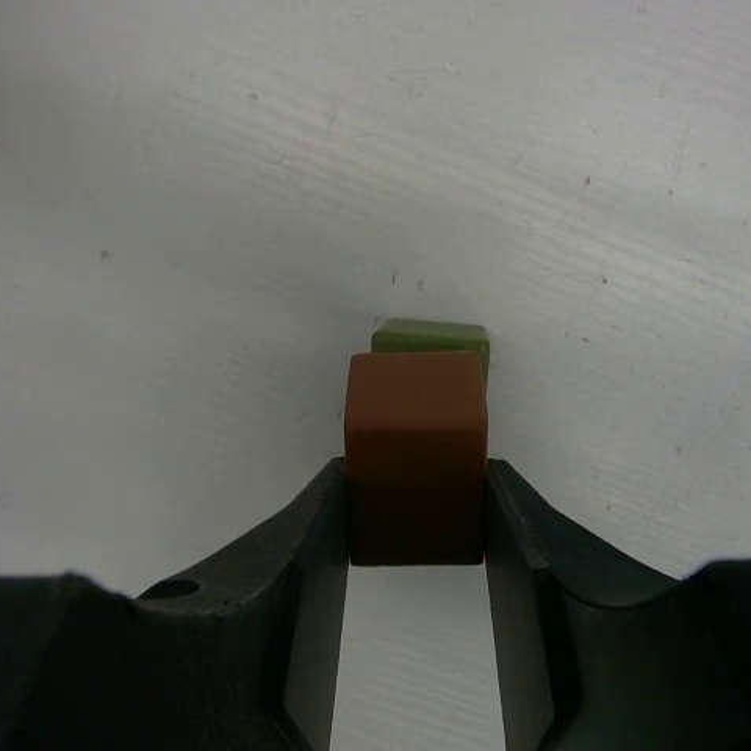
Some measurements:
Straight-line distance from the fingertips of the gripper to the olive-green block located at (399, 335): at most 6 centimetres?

Yes.

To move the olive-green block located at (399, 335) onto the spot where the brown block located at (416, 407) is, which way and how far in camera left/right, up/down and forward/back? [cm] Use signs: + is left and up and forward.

(-0.5, -1.7, -2.6)

